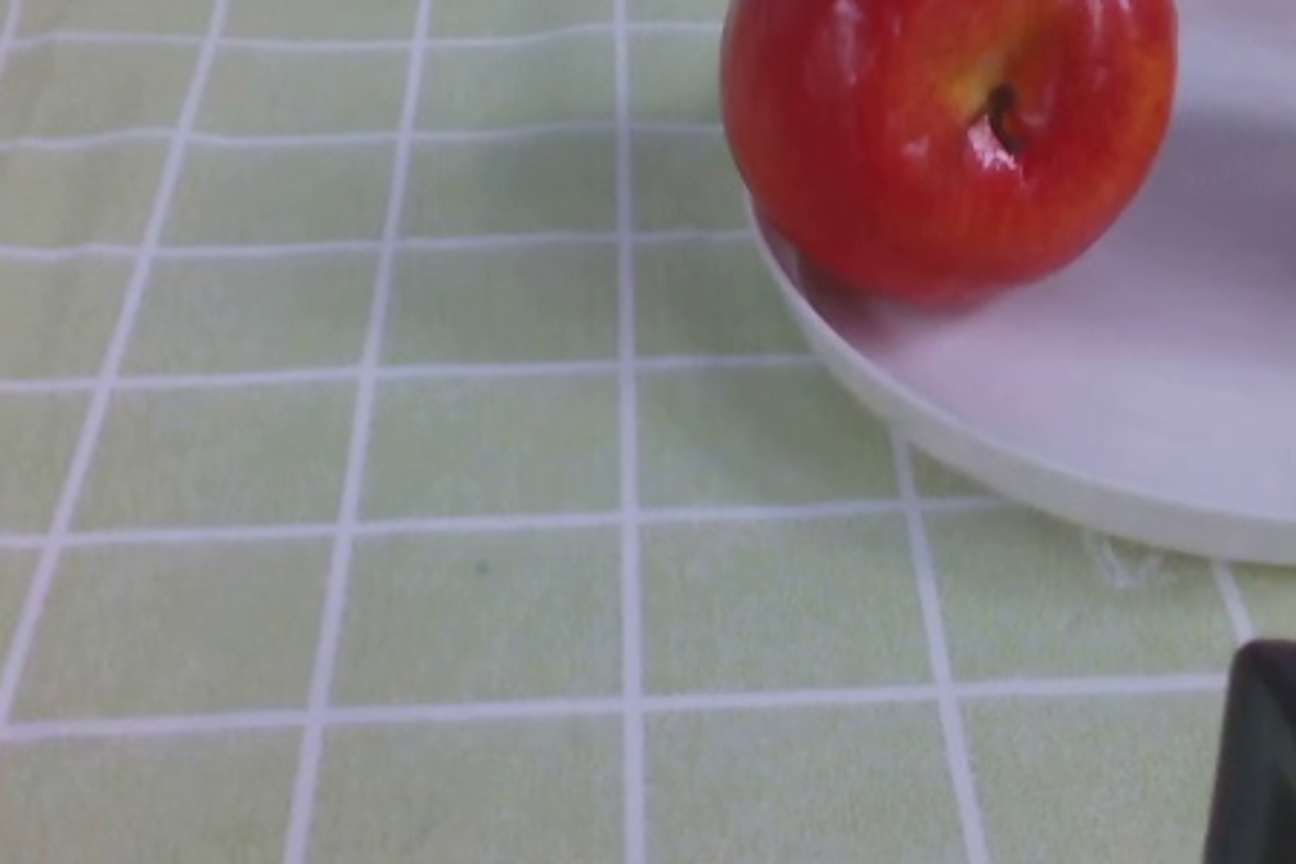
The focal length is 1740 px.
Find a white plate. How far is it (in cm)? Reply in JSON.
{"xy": [1228, 387], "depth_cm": 31.4}
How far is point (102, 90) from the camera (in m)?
0.394
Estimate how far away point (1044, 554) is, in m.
0.289
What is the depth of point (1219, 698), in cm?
26.6
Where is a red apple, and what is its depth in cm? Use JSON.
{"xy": [951, 47], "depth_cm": 28.1}
